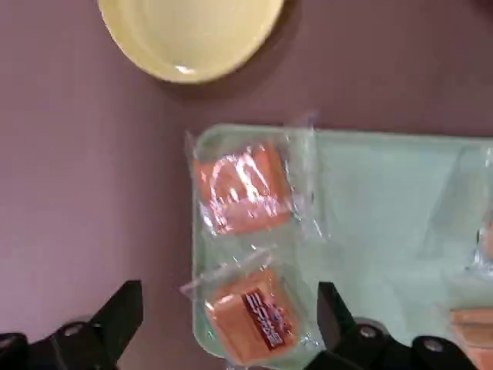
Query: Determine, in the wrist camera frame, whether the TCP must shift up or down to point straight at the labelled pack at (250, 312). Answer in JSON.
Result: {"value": "down"}
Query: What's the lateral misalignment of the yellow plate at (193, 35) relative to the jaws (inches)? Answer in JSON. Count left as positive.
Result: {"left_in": 1.8}
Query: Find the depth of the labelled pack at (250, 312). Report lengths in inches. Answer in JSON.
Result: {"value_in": 10.9}
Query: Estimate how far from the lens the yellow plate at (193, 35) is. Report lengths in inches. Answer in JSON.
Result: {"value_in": 11.3}
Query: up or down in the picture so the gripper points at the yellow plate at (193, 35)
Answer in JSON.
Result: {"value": "up"}
